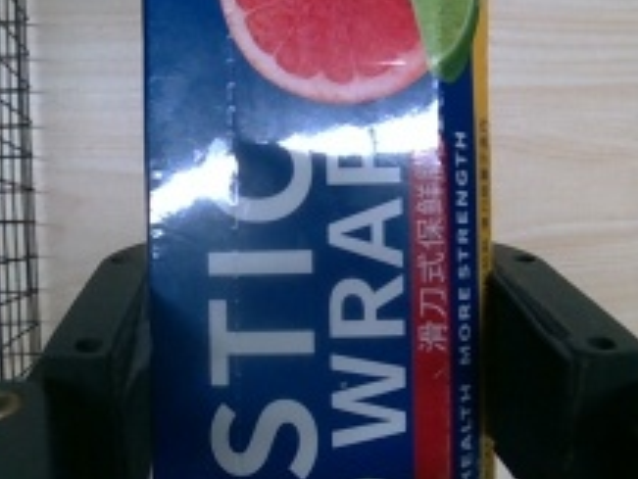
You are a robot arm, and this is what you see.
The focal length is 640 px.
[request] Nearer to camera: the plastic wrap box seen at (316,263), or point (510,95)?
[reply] the plastic wrap box seen at (316,263)
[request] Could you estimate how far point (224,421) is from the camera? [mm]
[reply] 82 mm
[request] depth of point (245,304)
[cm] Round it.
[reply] 8 cm
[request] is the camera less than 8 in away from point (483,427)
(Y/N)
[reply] Y
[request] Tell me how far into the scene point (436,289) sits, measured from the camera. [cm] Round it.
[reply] 9 cm
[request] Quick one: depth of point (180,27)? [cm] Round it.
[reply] 8 cm
